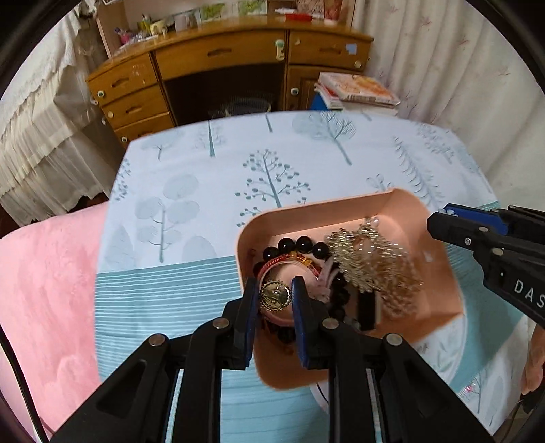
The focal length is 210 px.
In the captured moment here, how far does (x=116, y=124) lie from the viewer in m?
0.688

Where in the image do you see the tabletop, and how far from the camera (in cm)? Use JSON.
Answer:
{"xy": [191, 191], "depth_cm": 22.1}

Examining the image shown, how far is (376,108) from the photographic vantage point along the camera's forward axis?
538mm

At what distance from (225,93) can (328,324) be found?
107.9 cm

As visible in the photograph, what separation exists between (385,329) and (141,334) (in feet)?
0.751

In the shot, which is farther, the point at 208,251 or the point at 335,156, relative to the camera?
the point at 335,156

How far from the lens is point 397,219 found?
19.2cm

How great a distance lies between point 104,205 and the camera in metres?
0.379

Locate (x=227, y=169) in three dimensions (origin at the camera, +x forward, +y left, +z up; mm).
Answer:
(232, 50, 71)

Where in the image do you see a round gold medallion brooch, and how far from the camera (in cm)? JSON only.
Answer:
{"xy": [274, 295], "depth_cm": 12.1}

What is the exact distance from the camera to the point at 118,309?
16.4 cm

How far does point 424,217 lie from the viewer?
15.8 cm

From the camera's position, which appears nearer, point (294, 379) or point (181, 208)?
point (294, 379)

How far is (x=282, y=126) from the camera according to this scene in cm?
26.6

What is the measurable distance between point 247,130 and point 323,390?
312 millimetres

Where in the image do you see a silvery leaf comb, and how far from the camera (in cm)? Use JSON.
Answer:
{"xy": [371, 262], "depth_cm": 16.7}

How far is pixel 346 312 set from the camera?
162 mm

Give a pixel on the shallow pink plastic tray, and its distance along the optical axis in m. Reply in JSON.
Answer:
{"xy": [402, 199], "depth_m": 0.172}

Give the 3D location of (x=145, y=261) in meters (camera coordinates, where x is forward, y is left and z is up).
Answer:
(0.186, 0.129, -0.031)

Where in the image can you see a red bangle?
(273, 264)

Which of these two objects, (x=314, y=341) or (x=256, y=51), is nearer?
(x=314, y=341)

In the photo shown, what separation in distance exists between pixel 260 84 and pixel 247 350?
38.33 inches
